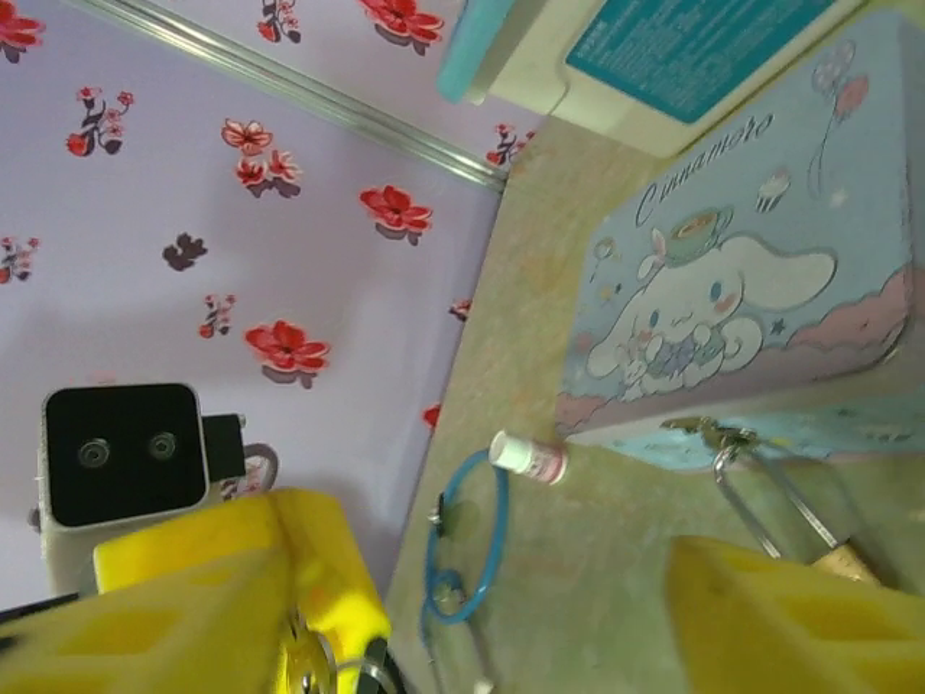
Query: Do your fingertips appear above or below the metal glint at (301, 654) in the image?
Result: above
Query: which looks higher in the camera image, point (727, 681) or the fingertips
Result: the fingertips
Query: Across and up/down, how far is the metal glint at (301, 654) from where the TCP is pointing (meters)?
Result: 0.032 to the left; 0.021 down
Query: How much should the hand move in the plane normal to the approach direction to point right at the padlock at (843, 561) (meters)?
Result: 0.132 to the right; 0.080 down
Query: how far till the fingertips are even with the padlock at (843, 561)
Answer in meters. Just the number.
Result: 0.079
